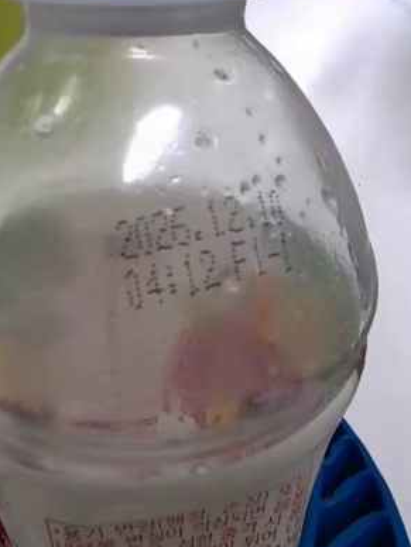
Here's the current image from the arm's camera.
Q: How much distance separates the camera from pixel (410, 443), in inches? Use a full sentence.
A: The camera sees pixel (410, 443) at a depth of 19.0 in.
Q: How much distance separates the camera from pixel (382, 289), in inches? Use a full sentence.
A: The camera sees pixel (382, 289) at a depth of 21.1 in.
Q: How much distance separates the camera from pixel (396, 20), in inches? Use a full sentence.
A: The camera sees pixel (396, 20) at a depth of 27.7 in.
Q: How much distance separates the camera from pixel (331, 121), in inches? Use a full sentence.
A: The camera sees pixel (331, 121) at a depth of 23.8 in.
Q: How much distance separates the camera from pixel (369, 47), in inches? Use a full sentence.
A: The camera sees pixel (369, 47) at a depth of 26.4 in.
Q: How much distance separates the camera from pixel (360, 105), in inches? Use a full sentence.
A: The camera sees pixel (360, 105) at a depth of 24.7 in.
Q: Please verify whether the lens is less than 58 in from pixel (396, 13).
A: Yes.
